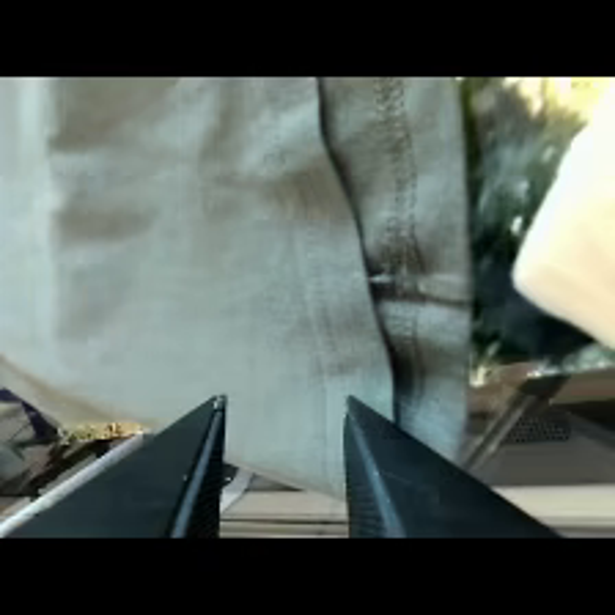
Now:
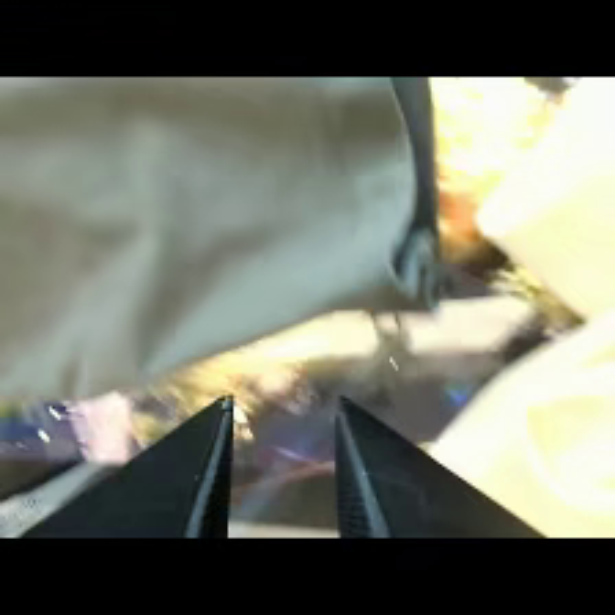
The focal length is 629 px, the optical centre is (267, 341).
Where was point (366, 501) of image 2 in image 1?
on the gripper
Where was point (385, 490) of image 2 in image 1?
on the gripper
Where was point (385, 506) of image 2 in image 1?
on the gripper
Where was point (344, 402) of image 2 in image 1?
on the gripper
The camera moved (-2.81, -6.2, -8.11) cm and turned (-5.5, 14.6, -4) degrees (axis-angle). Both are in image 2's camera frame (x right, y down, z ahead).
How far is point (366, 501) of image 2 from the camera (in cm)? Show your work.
In image 1: it moves with the camera, so can't triangulate
Estimated depth ~ 13.1 cm
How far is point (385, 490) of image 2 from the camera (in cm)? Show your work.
In image 1: it moves with the camera, so can't triangulate
Estimated depth ~ 11.6 cm
